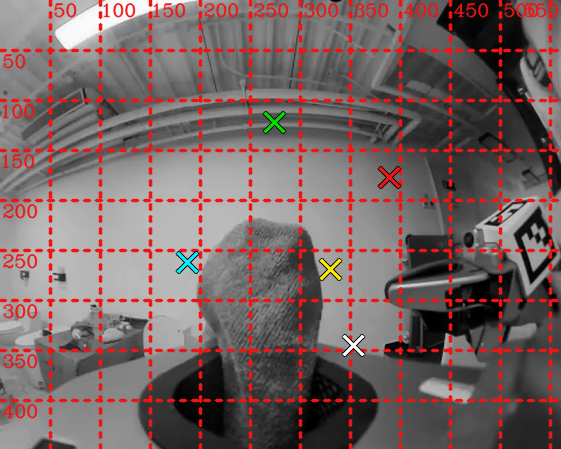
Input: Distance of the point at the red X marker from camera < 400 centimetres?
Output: yes
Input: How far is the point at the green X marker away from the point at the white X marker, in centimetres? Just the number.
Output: 214
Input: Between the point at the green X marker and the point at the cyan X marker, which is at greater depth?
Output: point at the green X marker
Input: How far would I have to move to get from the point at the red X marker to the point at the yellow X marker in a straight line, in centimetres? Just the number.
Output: 116
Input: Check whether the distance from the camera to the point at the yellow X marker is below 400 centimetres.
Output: yes
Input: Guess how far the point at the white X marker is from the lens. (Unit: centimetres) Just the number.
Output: 136
